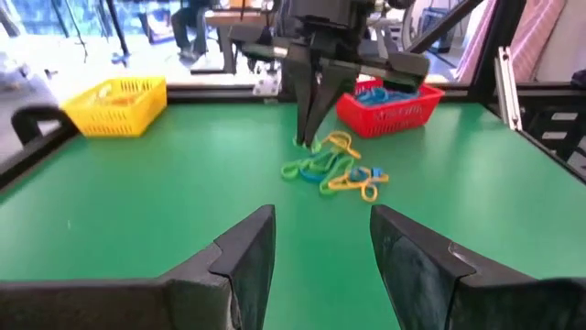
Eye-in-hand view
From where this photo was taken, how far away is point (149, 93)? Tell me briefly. Approximately 485 mm.
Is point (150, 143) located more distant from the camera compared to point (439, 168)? yes
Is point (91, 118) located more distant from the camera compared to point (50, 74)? no
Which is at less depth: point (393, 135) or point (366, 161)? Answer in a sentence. Point (366, 161) is in front.
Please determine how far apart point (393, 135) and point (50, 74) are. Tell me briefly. About 4143 mm apart.
